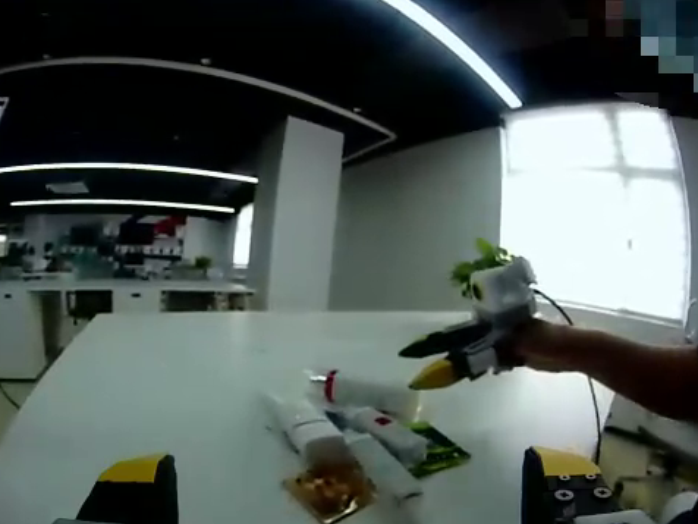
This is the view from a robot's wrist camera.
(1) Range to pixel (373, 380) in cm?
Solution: 38cm
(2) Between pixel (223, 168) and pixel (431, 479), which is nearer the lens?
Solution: pixel (431, 479)
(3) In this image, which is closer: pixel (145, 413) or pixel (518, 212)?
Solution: pixel (145, 413)
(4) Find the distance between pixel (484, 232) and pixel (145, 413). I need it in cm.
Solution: 287cm
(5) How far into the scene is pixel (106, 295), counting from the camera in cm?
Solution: 179cm
